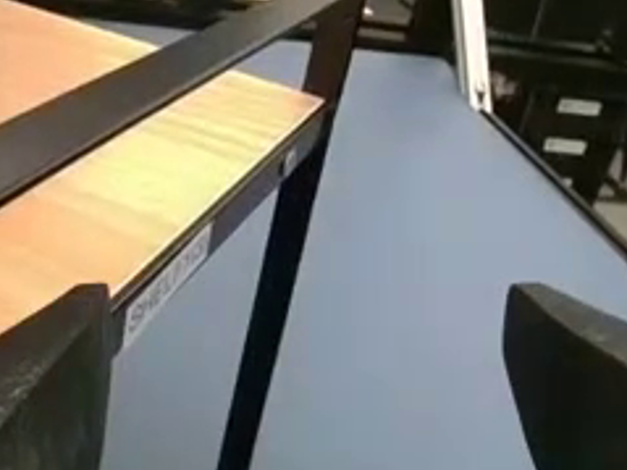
Give the depth of pixel <137, 439> relative to the camera. Measure in cm. 30.6 centimeters
depth of pixel <226, 329>
Measure in cm. 38.2 centimeters
Compare the depth of pixel <449, 19> and pixel <169, 137>; which is closer to the camera? pixel <169, 137>
Find the distance between pixel <156, 38> and the camera. Measure in cm. 69.5 centimeters
